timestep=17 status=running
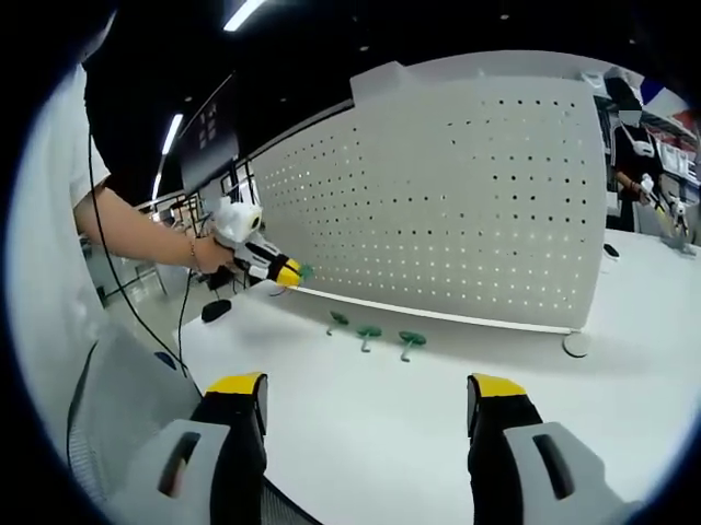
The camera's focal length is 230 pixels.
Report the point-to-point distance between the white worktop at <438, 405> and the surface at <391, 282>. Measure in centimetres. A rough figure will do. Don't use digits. Twenty-four centimetres.
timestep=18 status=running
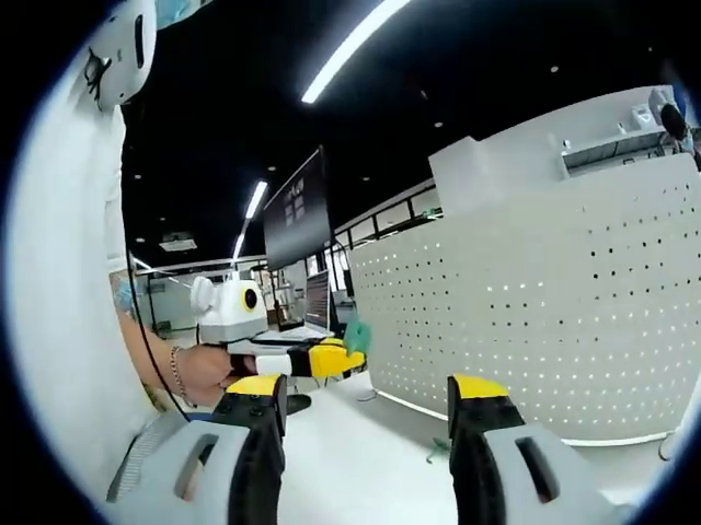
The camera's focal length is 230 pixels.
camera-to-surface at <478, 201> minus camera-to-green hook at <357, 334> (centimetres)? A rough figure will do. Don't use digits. Two hundred twenty-three centimetres.
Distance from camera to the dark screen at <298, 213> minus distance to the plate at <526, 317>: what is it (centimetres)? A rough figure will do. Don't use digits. Sixty centimetres.
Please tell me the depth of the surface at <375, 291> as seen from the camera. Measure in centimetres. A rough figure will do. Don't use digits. Fifty centimetres.
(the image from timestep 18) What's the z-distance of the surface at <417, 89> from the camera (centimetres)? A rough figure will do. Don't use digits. One hundred seventy-eight centimetres.
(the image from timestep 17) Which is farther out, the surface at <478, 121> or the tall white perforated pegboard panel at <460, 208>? The tall white perforated pegboard panel at <460, 208>.
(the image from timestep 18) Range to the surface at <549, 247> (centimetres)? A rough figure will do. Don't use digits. Twenty-one centimetres.
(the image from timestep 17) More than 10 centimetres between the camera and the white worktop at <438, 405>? Yes.
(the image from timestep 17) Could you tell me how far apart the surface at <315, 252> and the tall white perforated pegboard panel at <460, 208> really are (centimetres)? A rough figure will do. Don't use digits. Thirty-two centimetres.
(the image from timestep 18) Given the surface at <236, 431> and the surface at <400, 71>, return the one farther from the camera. The surface at <400, 71>.
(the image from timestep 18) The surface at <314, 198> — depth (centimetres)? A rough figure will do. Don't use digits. Seventy-five centimetres.
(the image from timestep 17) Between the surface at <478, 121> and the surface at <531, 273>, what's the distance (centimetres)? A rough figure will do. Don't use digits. Twenty-two centimetres.
